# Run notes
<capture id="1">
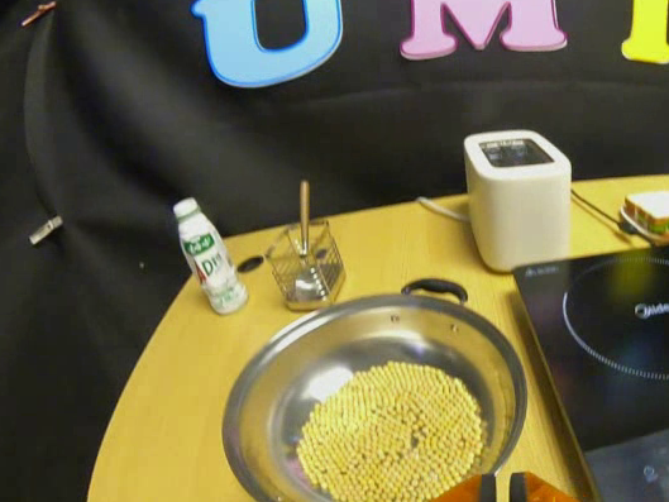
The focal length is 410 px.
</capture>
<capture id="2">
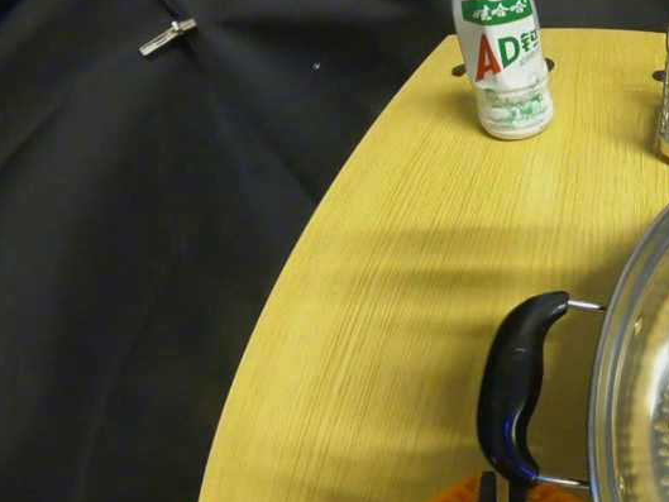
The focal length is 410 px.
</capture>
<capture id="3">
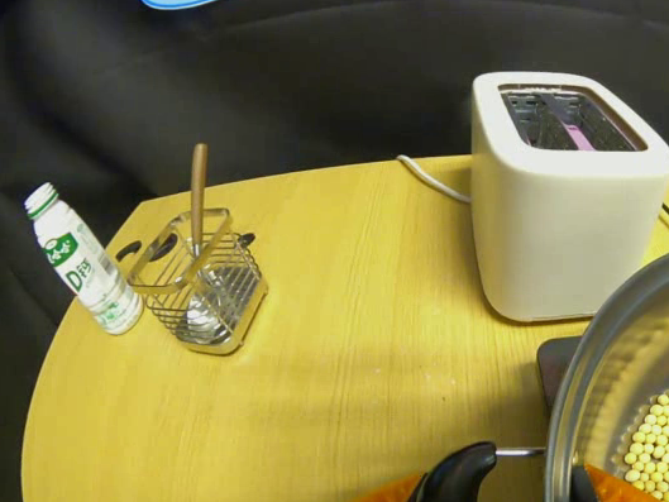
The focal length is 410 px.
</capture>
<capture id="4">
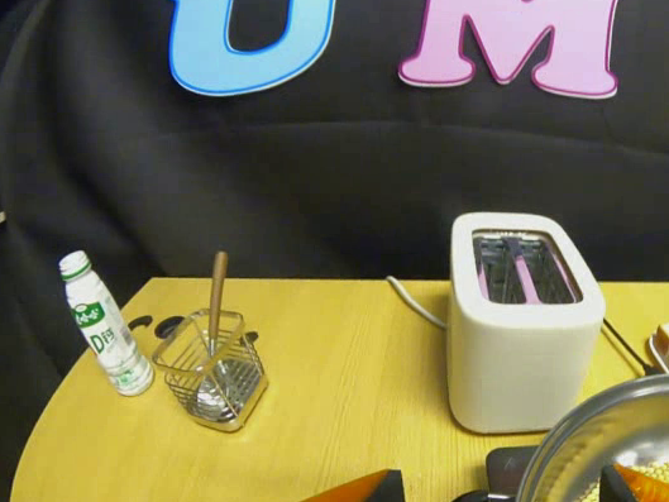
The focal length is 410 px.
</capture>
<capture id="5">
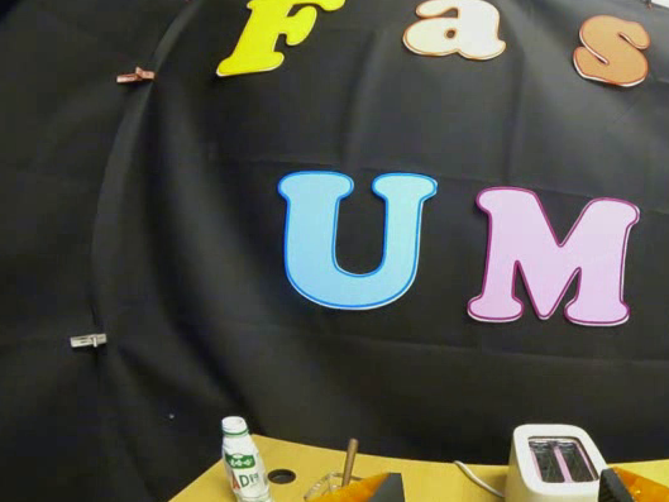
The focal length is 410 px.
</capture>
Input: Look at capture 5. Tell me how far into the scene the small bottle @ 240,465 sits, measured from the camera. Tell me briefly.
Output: Roughly 53.2cm from the viewpoint.
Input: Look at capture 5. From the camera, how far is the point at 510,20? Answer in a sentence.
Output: The depth is 76.2cm.
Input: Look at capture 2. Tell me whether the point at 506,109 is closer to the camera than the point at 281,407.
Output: no
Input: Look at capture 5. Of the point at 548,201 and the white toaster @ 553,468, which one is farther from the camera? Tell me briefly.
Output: Farther: the point at 548,201
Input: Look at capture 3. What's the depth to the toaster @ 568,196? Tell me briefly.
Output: 20.5cm from the camera.
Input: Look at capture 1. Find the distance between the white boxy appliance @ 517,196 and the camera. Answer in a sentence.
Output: Its depth is about 46.3cm.
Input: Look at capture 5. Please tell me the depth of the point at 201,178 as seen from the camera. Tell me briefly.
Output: About 94.9cm.
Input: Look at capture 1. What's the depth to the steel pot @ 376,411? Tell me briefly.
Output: 37.5cm from the camera.
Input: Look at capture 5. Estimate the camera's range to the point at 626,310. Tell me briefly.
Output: Close to 72.2cm.
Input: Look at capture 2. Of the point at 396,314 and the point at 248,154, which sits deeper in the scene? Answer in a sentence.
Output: I think the point at 248,154.
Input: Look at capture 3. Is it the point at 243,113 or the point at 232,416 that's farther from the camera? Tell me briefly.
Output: The point at 243,113, by depth.
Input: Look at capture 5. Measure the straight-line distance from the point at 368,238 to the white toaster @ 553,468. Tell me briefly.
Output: Somewhere around 60.8cm.
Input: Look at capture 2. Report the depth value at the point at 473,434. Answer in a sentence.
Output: It's about 18.0cm away.
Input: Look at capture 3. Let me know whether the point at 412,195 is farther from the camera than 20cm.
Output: yes
